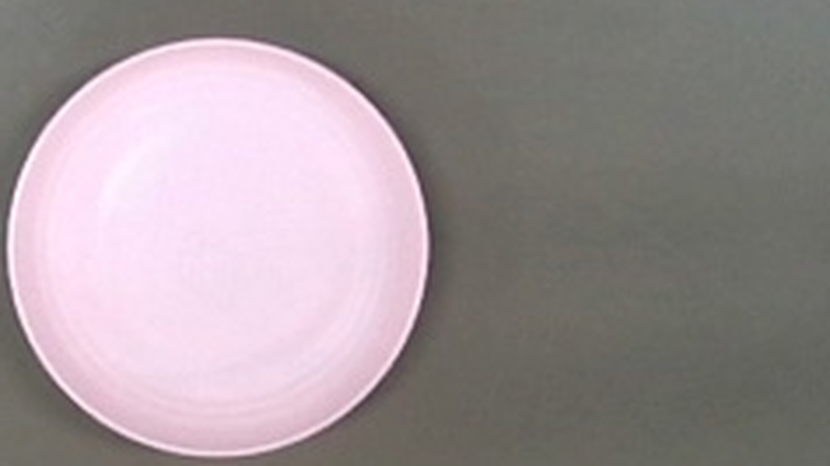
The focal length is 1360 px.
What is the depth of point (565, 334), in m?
0.675
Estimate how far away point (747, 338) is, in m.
0.677
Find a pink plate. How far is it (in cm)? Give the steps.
Pixel: (222, 250)
Edge pixels: (8, 248), (429, 248)
Size in pixels = 429 - 8 = 421 px
Physical size: about 19.9 cm
Distance from the camera = focal length * physical size / size in pixels = 1360 * 19.9 / 421 = 64.3 cm
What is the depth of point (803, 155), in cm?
66.8
